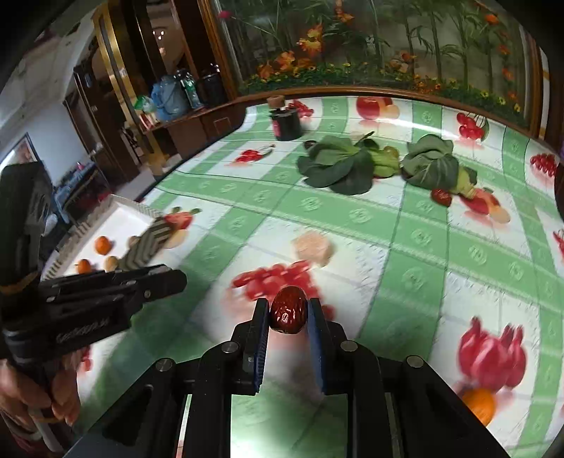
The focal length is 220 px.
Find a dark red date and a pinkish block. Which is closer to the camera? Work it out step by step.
Dark red date: pixel (288, 310), depth ≈ 11.2 cm
Pinkish block: pixel (314, 247), depth ≈ 18.1 cm
Depths: 11.2 < 18.1
Closer: dark red date
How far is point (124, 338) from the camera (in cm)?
17.3
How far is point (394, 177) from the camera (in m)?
0.25
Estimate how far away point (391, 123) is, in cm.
33.2
